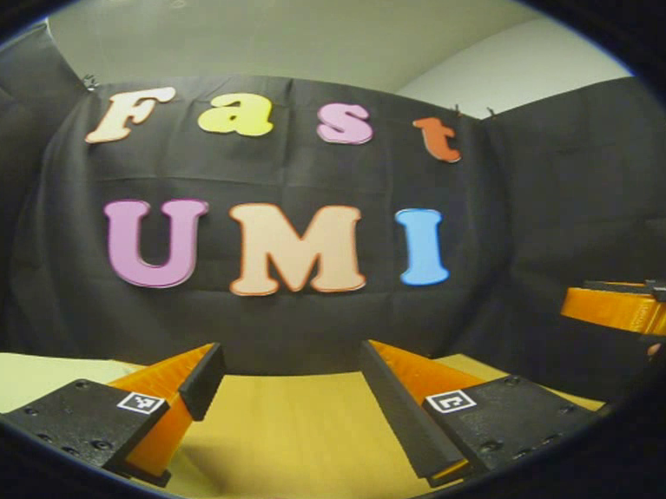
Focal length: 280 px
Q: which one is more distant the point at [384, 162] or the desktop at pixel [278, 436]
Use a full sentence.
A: Out of the point at [384, 162] and the desktop at pixel [278, 436], the one further from the camera is the point at [384, 162].
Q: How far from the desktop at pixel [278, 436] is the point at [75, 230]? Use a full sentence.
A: The desktop at pixel [278, 436] lies at a distance from the point at [75, 230] of about 33.4 inches.
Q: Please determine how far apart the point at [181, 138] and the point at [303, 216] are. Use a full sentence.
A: The point at [181, 138] and the point at [303, 216] are 18.1 inches apart.
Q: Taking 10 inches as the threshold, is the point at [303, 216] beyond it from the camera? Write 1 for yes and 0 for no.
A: 1
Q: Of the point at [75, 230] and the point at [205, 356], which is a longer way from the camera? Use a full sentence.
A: Of the point at [75, 230] and the point at [205, 356], the one with the larger depth is the point at [75, 230].
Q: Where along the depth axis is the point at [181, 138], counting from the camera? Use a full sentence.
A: Looking through the camera, the point at [181, 138] is about 25.9 inches away.
